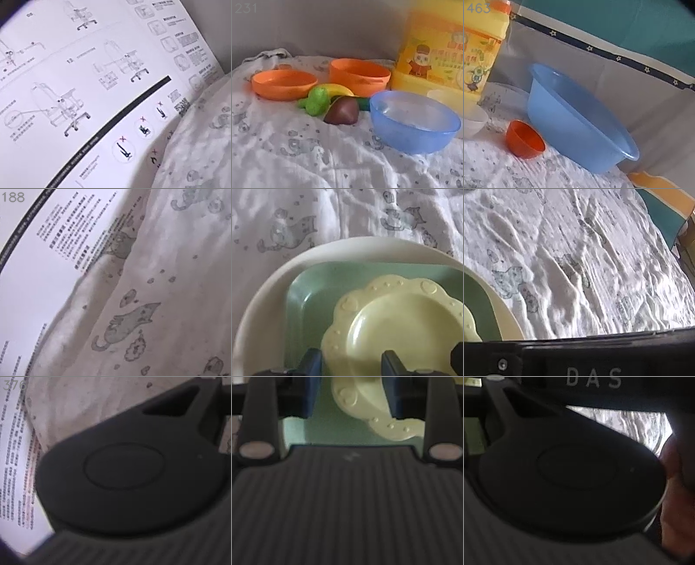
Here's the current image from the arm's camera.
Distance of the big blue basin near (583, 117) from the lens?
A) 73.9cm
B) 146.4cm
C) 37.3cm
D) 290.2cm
C
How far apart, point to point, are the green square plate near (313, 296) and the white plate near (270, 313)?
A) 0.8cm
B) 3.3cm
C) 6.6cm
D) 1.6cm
B
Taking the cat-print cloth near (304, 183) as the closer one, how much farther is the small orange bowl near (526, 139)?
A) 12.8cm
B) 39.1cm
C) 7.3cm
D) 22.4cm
A
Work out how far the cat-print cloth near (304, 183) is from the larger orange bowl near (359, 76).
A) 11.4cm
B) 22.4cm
B
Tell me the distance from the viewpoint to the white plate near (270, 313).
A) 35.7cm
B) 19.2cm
B
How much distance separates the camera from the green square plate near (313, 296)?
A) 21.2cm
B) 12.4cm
A
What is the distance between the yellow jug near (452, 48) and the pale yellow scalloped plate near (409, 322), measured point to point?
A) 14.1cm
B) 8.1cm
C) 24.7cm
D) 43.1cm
D
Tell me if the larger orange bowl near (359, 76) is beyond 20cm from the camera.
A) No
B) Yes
B
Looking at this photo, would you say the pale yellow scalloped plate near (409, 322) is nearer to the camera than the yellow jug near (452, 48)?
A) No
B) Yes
B
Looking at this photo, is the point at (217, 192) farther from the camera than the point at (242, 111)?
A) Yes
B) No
B
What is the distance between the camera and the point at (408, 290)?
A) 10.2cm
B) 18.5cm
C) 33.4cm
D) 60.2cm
B
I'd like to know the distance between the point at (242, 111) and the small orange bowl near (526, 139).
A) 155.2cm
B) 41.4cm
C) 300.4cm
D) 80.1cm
B
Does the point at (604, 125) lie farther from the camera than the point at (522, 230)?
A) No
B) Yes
B
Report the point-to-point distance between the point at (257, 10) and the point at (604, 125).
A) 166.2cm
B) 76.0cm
B
